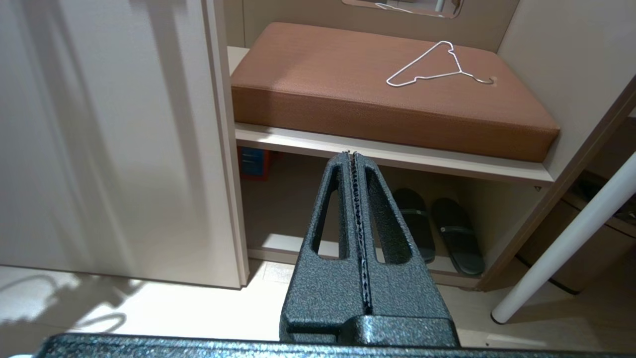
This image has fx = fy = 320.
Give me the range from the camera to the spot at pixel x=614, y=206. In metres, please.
0.574 metres.

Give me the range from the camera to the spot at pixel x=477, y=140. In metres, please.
0.663 metres.

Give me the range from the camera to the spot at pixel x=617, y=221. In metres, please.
0.770 metres.

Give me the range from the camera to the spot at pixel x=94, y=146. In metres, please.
0.582 metres.

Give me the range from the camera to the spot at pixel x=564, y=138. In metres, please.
0.633 metres.

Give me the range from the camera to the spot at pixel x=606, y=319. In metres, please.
0.913 metres.

